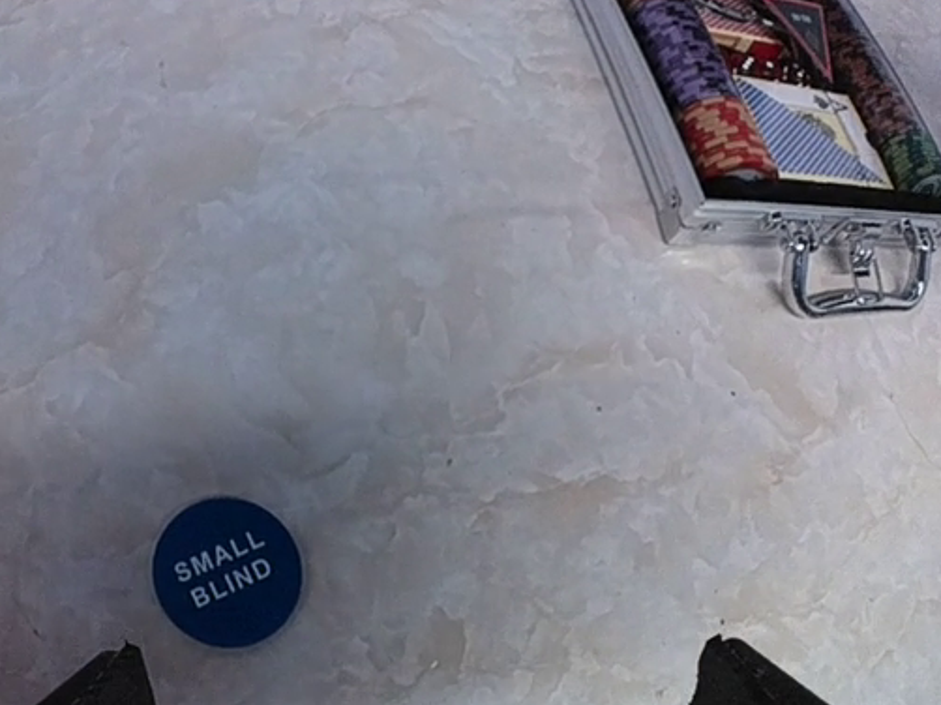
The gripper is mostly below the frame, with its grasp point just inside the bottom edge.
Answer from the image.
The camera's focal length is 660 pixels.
Aligning the claw with the case handle located at (866, 295) in the gripper's own frame takes 21.4 cm right and 0.1 cm up.
Straight-line range from the fingertips to the blue button: 12.3 cm.
Depth-wise, along the approach, the case handle located at (866, 295) lies in front of the fingers by 18.5 cm.
